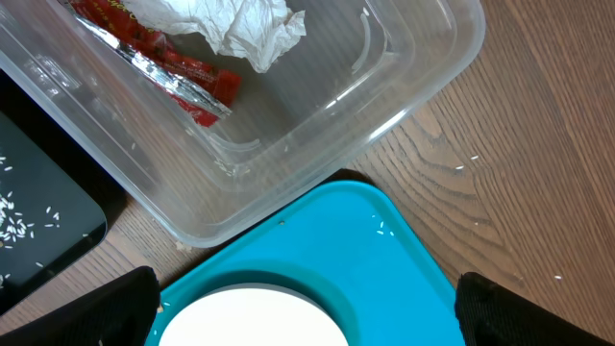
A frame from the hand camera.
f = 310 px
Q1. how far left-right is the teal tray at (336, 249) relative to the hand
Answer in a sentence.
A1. The horizontal offset in the image from the tool tip to the teal tray at (336, 249) is 2.6 centimetres right.

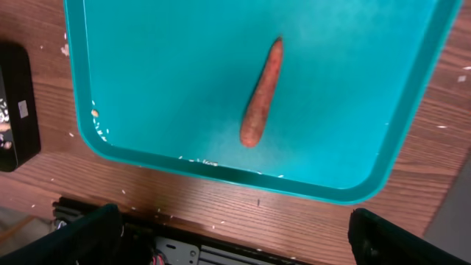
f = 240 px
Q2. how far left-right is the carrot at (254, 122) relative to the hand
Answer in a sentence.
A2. The horizontal offset in the image from the tool tip to the carrot at (254, 122) is 2.0 centimetres right.

